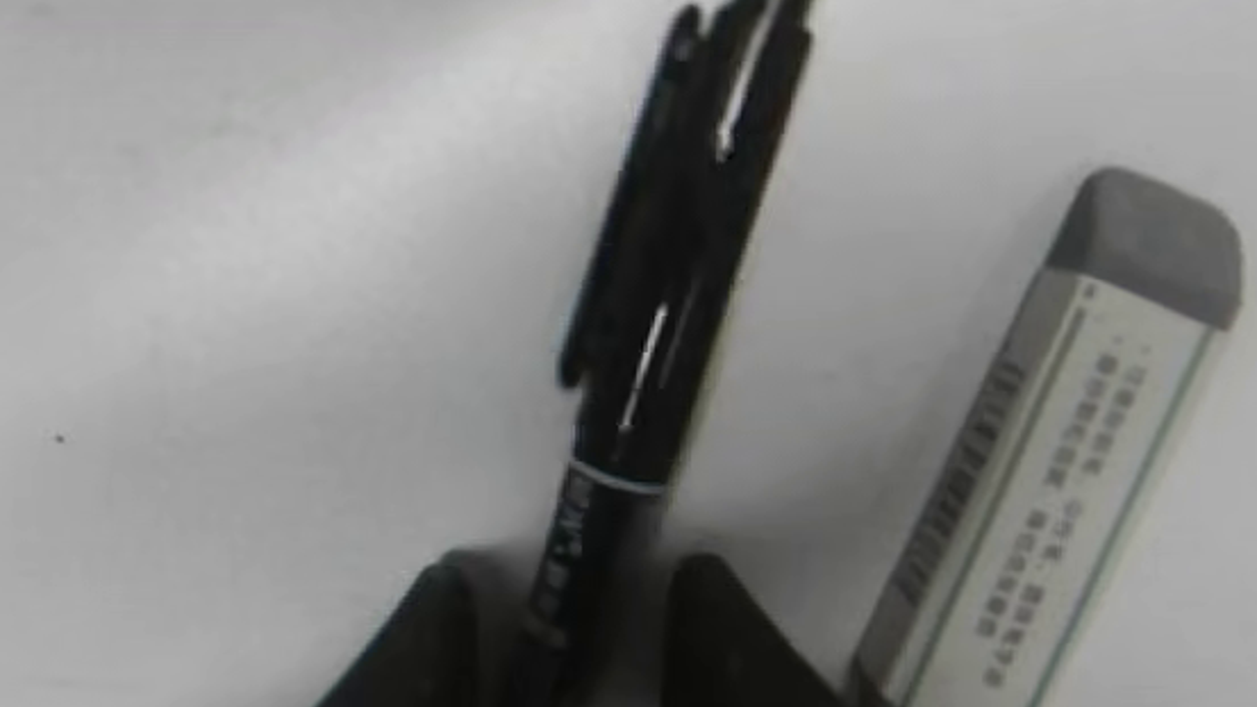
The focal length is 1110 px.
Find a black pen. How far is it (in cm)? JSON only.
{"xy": [705, 142], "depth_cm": 10.6}
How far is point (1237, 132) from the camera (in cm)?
10.6
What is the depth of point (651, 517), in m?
0.117
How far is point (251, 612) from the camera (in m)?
0.123
